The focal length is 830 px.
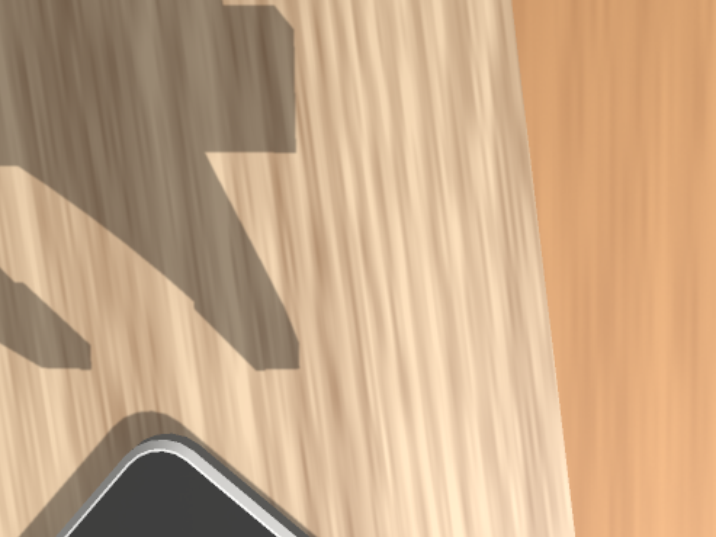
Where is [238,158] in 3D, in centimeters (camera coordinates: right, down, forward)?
(-2.5, -2.3, 17.2)

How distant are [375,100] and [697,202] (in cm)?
7.0

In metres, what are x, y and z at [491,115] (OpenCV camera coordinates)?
(0.028, -0.032, 0.170)

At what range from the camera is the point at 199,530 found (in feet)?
0.552

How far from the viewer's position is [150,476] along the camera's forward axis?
168 mm

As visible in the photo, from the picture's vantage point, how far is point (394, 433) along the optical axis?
174 mm

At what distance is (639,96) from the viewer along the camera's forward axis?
0.555 feet

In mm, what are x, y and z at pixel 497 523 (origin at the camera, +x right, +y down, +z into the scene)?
(30, 54, 174)

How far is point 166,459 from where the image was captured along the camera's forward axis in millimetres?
168

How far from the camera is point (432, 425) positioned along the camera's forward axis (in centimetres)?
17.4

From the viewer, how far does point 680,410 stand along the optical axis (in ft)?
0.564

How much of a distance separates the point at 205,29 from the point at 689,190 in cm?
10.5

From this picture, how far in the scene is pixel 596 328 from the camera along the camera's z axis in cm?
17.2

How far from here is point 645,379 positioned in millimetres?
172
